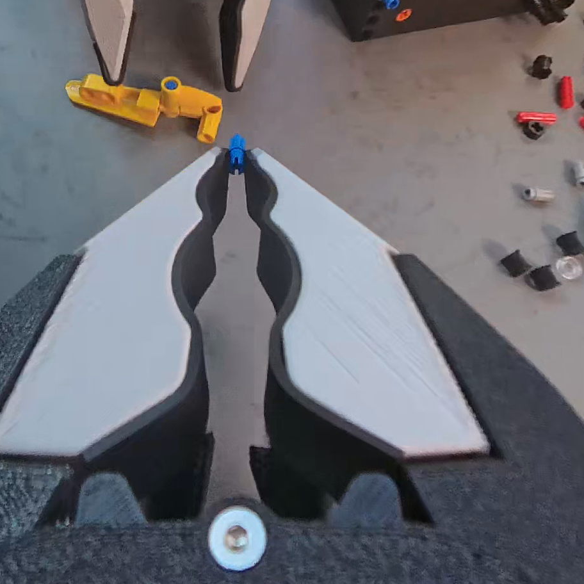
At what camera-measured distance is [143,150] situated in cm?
18.3

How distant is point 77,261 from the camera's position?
0.090m

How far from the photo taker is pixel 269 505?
16.0cm

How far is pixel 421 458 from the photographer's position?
0.070 meters

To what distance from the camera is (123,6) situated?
0.483 ft

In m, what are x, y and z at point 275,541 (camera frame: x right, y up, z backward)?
(-0.002, -0.024, -0.057)

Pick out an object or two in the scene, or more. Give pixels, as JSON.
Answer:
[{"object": "small blue pin", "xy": [236, 154]}]

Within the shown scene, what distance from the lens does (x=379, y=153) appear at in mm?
202

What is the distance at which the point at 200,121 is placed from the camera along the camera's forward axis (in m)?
0.185

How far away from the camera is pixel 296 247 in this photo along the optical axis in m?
0.098
